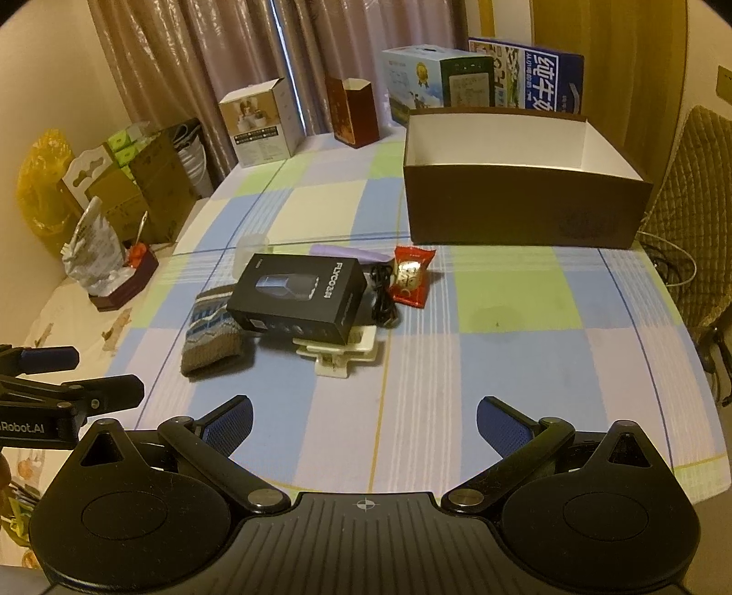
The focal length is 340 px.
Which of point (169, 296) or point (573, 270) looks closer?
point (573, 270)

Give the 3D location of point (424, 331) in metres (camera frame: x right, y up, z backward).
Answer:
(0.065, -0.016, -0.370)

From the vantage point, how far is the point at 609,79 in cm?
53.6

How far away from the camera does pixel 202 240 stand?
57.4 cm

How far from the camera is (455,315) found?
0.377 meters

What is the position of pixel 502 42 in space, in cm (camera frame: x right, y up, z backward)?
(29.6, 59.1, -51.4)

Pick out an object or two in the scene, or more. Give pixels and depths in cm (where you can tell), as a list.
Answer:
- black shaver box (300, 295): 32.8 cm
- knitted striped pouch (211, 333): 36.8 cm
- black cable (382, 298)
- red snack packet (411, 274): 38.9 cm
- white clip (338, 352): 33.3 cm
- open brown cardboard box (522, 192): 37.0 cm

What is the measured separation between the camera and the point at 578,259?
39.9 centimetres

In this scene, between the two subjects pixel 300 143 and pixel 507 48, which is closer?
pixel 507 48

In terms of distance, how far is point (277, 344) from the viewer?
1.278ft

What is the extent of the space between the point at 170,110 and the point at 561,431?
7.012 feet

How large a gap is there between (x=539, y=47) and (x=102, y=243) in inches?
56.17

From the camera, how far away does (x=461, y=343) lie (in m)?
0.351

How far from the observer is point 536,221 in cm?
39.7

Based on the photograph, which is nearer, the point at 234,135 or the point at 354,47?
the point at 234,135

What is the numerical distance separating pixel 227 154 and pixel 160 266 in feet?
2.853

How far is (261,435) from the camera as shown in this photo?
316 millimetres

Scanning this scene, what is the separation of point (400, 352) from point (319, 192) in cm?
38.7
